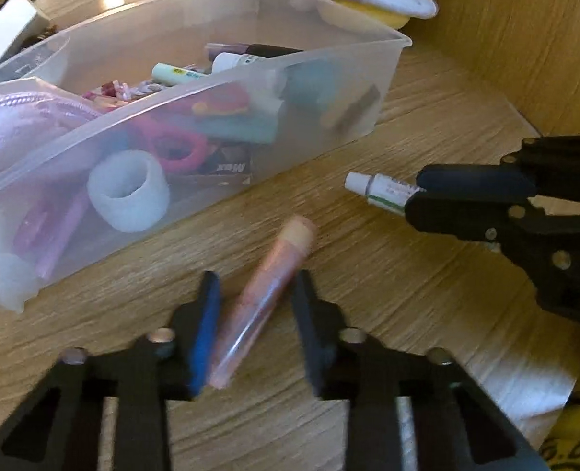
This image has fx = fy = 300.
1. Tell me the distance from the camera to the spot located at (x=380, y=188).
Around 13.6 cm.
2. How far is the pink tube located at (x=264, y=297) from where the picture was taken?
It's about 11.9 cm away.
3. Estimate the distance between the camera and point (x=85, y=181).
Point (x=85, y=181) sits about 8.4 cm away.
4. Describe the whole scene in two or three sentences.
A slim pinkish tube lies on a brown tabletop between two dark gripper fingers at the bottom of the view. Behind it is a translucent container filled with assorted small items, including a white roll and something with pink loops. On the right, another dark gripper-like part reaches in over a small white tube.
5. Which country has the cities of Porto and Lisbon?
Porto and Lisbon are both in Portugal.
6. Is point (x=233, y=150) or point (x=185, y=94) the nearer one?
Point (x=185, y=94) is closest.
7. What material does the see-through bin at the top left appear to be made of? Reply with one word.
Plastic
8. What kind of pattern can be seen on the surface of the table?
Streaky wood grain
